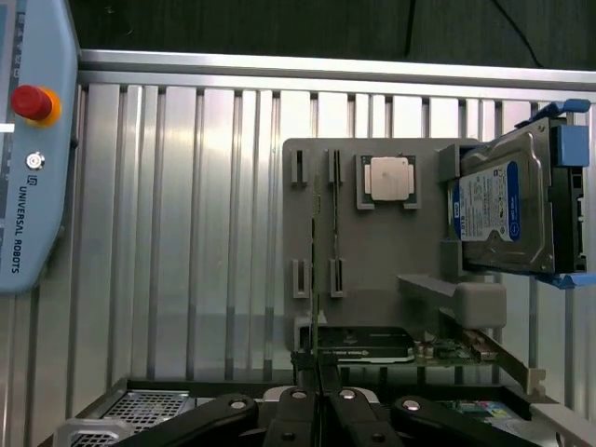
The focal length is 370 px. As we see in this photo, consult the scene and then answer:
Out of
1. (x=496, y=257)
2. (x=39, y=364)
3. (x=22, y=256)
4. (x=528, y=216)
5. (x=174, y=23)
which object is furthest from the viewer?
(x=174, y=23)

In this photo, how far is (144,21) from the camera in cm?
123.3

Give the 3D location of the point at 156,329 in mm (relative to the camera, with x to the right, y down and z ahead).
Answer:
(-143, 103, 371)

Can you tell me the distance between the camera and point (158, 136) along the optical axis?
38.0cm

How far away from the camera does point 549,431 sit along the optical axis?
11.89 inches

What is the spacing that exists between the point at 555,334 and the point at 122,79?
0.53 metres

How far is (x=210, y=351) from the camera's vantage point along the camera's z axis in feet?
1.22

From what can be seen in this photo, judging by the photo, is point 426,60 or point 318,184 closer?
point 318,184

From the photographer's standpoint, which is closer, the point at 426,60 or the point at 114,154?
the point at 114,154

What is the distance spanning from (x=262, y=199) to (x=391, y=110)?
0.553 feet

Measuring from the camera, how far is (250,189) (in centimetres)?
38.1

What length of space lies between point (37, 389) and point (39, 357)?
3.2 centimetres

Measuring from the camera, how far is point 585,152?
0.747 feet

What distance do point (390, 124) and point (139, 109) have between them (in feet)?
0.87

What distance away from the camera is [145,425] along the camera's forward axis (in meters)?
0.30

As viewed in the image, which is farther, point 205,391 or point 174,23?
point 174,23

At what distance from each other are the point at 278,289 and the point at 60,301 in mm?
222

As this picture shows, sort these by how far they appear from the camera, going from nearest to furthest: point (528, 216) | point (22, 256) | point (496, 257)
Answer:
point (528, 216)
point (496, 257)
point (22, 256)

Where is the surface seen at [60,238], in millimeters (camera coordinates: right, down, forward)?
(-241, 11, 369)

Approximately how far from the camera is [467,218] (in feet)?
1.09

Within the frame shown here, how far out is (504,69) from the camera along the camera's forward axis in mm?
396

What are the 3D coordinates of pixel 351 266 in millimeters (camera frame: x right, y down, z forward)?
(55, 39, 371)

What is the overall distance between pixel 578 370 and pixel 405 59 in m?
1.16
